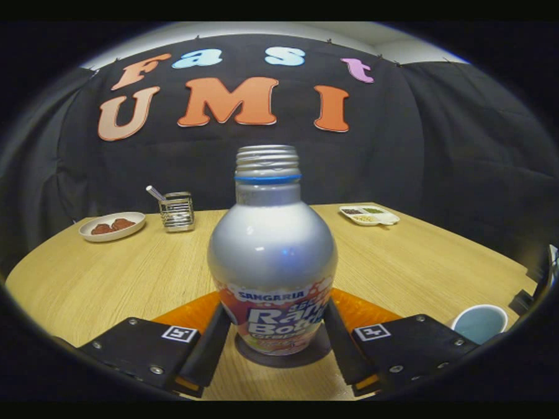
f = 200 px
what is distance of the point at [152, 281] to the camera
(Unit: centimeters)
21.3 centimetres

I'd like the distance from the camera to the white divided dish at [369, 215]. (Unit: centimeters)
48.5 centimetres

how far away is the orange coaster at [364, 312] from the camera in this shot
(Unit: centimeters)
8.9 centimetres

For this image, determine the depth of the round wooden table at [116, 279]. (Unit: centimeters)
20.0 centimetres

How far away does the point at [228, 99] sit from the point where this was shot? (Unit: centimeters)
52.2 centimetres

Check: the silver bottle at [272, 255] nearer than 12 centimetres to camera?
Yep

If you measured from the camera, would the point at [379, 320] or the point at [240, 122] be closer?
The point at [379, 320]

